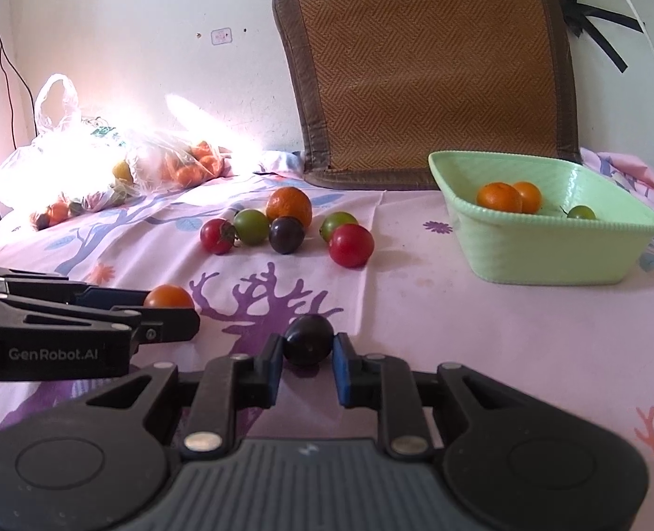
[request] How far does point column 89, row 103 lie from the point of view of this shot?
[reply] 0.505 m
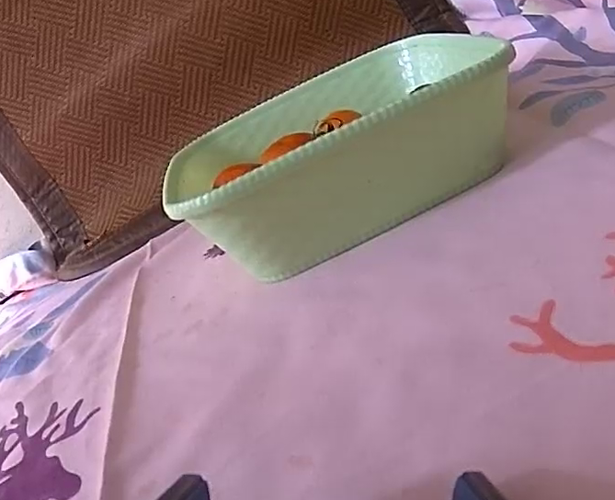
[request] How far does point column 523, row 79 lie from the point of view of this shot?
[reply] 0.406 m
